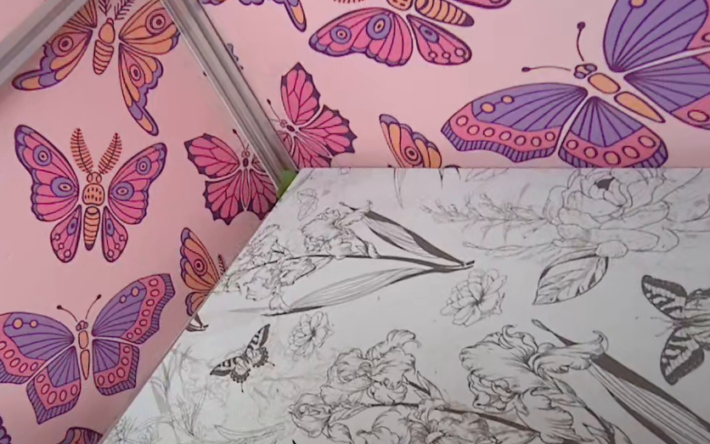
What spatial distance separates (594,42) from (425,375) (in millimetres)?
307

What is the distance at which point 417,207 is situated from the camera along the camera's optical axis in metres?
0.720

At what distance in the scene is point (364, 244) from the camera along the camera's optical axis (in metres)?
0.712

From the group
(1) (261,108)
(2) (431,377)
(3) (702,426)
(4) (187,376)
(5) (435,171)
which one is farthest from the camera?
(1) (261,108)

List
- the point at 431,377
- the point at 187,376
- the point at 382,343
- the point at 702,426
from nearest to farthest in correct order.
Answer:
1. the point at 702,426
2. the point at 431,377
3. the point at 382,343
4. the point at 187,376

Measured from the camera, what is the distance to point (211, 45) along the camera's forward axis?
0.817m

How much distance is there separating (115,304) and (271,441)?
322 mm

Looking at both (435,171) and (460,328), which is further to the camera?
(435,171)

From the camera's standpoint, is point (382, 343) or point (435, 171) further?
point (435, 171)

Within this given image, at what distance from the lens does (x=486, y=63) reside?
0.648m

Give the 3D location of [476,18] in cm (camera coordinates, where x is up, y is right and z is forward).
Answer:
(17.9, 10.5, 62.0)

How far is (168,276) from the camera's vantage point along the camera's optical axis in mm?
803

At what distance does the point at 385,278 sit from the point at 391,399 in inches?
5.94

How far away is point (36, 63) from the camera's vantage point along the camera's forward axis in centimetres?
64.8

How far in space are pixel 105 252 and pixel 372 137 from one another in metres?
0.386

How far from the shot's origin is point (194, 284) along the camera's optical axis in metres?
0.840

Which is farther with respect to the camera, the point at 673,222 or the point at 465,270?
the point at 465,270

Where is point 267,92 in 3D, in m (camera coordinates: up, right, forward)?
(0.175, -0.132, 0.854)

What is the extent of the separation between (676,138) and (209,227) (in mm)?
558

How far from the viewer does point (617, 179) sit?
625 millimetres

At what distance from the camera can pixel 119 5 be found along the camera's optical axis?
28.71 inches

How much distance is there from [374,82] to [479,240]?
0.742 ft

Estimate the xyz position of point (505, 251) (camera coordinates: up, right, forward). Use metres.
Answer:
(-0.031, 0.138, 0.616)
